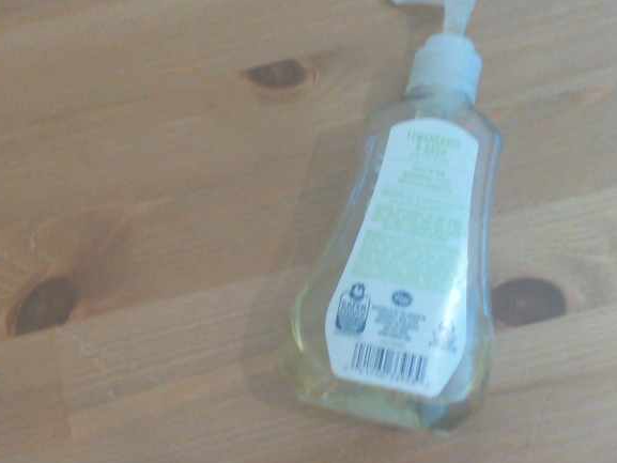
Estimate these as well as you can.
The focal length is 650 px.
Locate the sanitizer with one point. Answer in JSON.
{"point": [411, 259]}

